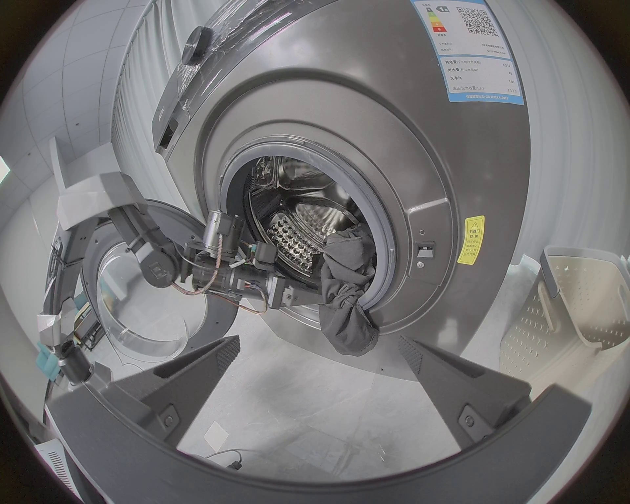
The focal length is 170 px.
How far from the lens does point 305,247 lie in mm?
608

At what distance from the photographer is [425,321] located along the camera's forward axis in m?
0.218

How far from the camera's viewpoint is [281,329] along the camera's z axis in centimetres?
56.1

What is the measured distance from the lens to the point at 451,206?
0.407 ft

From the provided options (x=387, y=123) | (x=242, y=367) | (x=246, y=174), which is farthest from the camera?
(x=242, y=367)

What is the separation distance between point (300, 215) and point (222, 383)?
29.35 inches

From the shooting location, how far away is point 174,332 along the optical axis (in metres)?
0.351

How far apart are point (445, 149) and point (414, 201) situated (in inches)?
2.16

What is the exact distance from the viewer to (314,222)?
1.944ft

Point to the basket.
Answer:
[583, 296]

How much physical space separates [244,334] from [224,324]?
0.392 metres

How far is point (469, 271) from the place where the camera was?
0.472ft

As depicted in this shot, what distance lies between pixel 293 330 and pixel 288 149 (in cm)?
49.0

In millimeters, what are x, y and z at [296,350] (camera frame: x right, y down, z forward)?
(-71, 379, 599)

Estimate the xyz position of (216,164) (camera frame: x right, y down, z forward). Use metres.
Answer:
(-0.163, -0.144, 0.239)

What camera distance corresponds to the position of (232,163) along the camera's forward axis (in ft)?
0.701

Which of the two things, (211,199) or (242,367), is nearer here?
(211,199)

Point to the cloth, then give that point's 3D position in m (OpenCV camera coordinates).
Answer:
(347, 288), at (0.055, 0.061, 0.281)

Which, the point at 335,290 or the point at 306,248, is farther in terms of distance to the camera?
the point at 306,248
